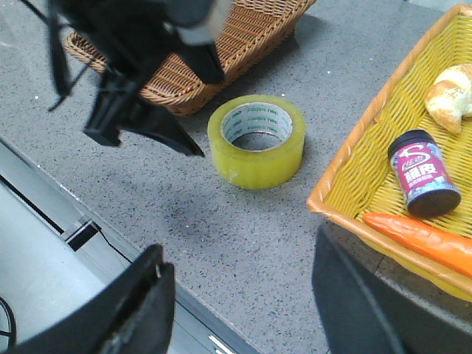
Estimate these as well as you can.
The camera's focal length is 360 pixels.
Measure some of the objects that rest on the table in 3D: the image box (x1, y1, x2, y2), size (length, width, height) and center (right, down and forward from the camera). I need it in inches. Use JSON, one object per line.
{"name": "yellow tape roll", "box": [208, 95, 306, 190], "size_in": [4.2, 4.1, 1.9], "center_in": [0.9, -1.5, 16.8]}

